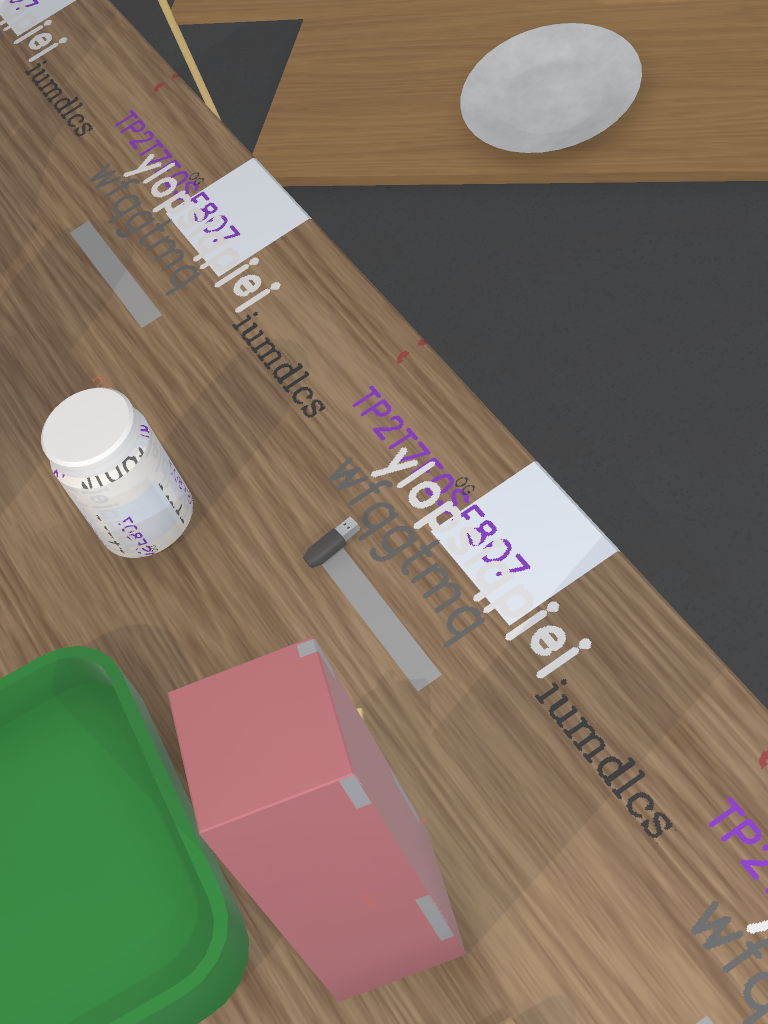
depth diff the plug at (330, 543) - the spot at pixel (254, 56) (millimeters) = -1383
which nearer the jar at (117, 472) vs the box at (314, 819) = box
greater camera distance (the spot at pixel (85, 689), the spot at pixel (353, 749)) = spot at pixel (85, 689)
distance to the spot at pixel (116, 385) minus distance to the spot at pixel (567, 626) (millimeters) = 194
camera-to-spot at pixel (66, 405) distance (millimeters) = 1014
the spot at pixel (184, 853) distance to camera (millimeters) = 938
